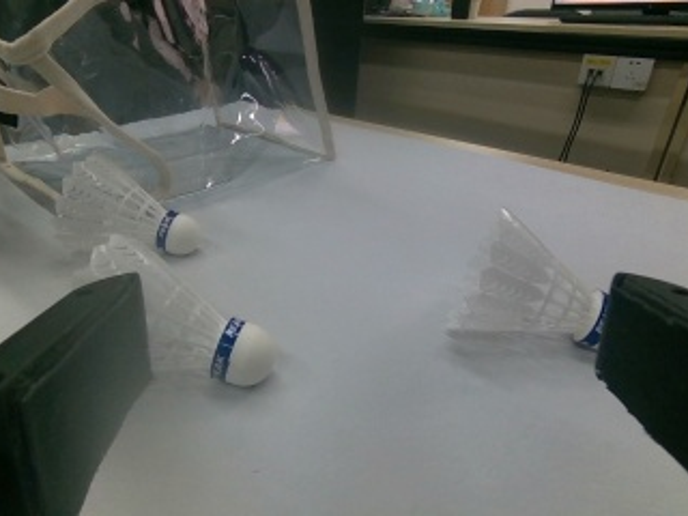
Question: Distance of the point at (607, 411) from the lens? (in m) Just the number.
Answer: 0.188

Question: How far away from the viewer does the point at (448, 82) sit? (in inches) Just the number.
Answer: 60.2

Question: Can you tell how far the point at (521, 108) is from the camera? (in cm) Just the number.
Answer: 142.2

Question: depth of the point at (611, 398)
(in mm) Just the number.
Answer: 194

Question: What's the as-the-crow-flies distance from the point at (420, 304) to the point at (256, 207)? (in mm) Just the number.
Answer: 167

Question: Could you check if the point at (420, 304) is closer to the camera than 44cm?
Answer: yes

